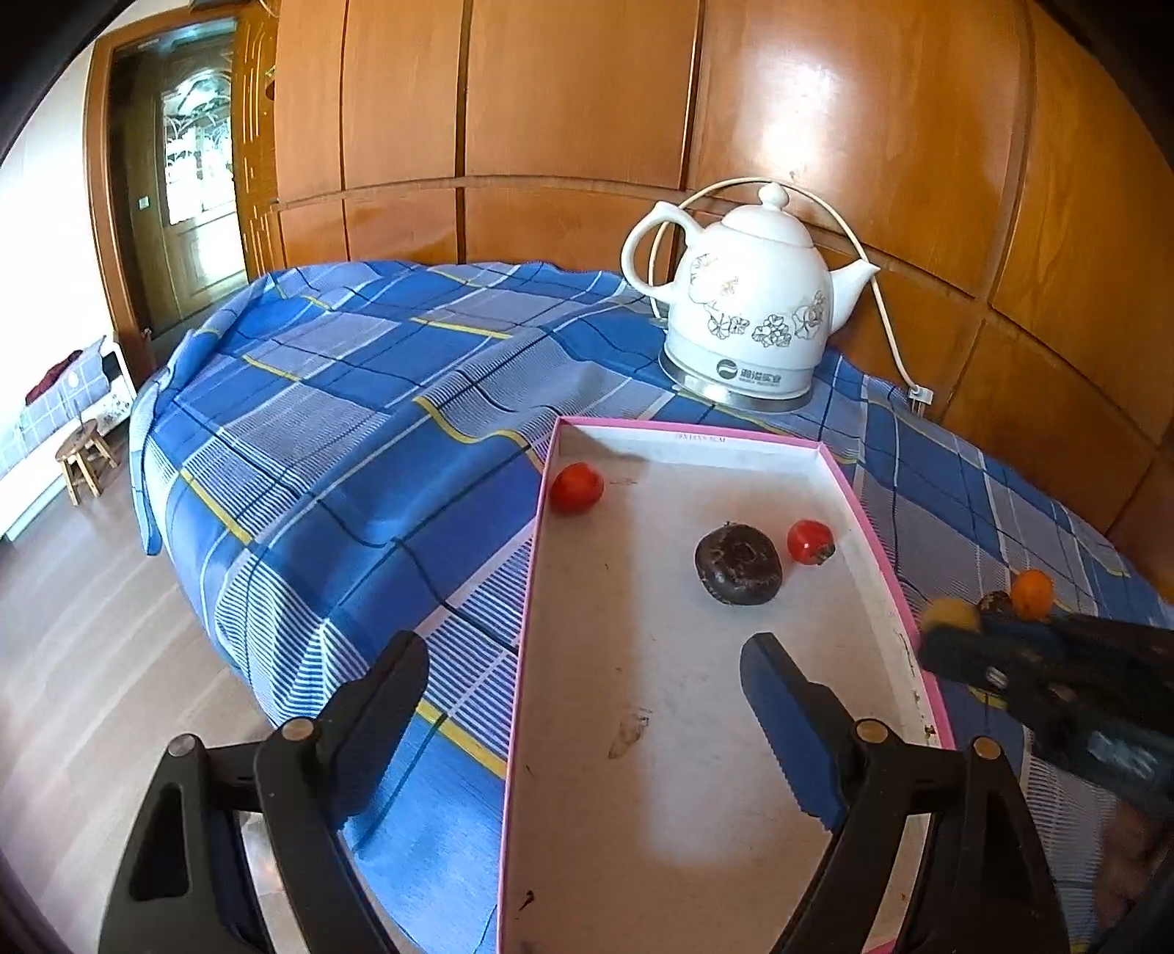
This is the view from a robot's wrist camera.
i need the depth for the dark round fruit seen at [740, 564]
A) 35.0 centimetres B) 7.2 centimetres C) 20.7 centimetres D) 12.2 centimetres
C

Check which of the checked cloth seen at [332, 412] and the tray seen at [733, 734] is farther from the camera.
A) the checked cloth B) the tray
A

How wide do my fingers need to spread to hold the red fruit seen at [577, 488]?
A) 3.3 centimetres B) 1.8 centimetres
A

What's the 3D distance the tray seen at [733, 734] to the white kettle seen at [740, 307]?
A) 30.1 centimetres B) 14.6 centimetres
A

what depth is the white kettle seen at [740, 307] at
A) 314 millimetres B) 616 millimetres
A

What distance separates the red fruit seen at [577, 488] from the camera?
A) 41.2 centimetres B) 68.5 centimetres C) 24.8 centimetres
C

